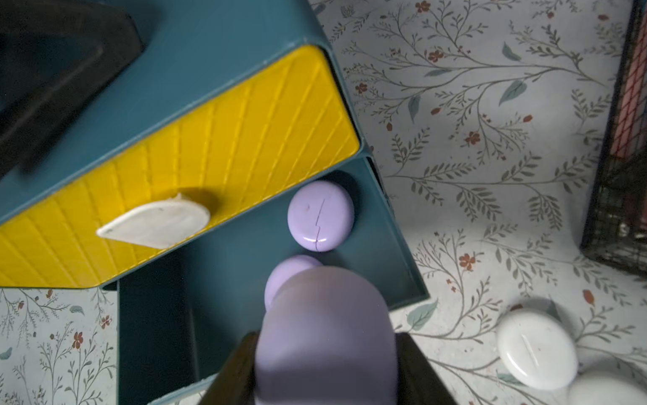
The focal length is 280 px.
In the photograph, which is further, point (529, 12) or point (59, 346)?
point (59, 346)

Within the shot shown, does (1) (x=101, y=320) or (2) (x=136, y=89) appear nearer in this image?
(2) (x=136, y=89)

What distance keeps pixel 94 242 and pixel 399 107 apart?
287 millimetres

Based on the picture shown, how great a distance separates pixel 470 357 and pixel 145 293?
252 mm

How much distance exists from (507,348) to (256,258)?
0.198 metres

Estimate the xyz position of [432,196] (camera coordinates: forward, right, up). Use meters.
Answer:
(0.274, 0.106, 0.006)

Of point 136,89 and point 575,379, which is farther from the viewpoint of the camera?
point 575,379

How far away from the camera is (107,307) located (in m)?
0.373

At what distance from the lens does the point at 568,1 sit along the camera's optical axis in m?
0.274

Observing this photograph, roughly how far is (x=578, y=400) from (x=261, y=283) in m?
0.230

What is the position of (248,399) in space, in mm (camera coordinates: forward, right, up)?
(79, -20, -49)

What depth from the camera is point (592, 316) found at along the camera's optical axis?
21.1 cm

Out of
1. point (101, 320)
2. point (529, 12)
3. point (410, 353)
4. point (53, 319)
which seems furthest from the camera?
point (53, 319)

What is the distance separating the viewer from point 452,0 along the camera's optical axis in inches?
12.80

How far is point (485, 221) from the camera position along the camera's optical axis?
25.3cm

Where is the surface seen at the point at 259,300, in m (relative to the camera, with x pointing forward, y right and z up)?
(0.221, -0.048, -0.069)

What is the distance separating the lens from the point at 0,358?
16.28 inches

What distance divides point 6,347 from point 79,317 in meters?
0.137

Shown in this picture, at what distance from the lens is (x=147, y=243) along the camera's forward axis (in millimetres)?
135

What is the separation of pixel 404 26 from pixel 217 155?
0.328 m

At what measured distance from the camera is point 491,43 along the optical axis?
0.294 meters

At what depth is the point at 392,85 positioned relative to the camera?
32.3cm

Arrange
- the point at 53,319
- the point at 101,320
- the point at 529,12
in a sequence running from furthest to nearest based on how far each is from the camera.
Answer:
the point at 53,319, the point at 101,320, the point at 529,12
